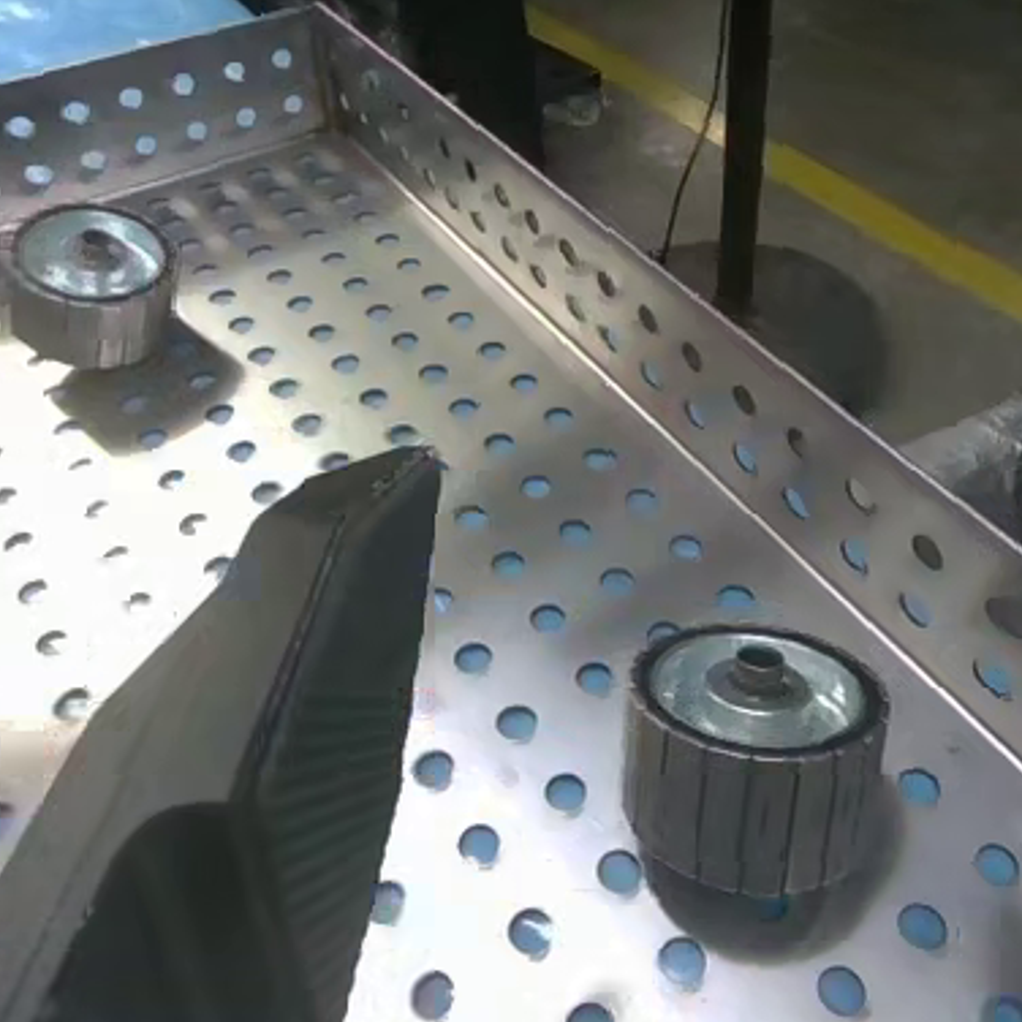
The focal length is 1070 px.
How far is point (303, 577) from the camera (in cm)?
7.5
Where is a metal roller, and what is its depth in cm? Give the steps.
Location: (756, 724)
Endpoints: (628, 751), (877, 772)
Span in the image = sqrt((877 - 628)**2 + (772 - 751)**2) = 250 px
True span ~ 3.5 cm
Distance from the camera = focal length * true span / span in the image = 1070 * 3.5 / 250 = 15.0 cm
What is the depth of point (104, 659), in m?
0.18
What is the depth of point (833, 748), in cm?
14.2
